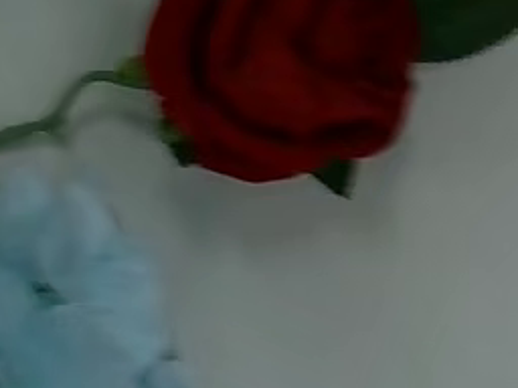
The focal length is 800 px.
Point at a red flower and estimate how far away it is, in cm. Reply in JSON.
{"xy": [318, 39], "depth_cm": 22.9}
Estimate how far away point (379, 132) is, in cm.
25.5
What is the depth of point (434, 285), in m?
0.280
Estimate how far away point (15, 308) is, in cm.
22.4
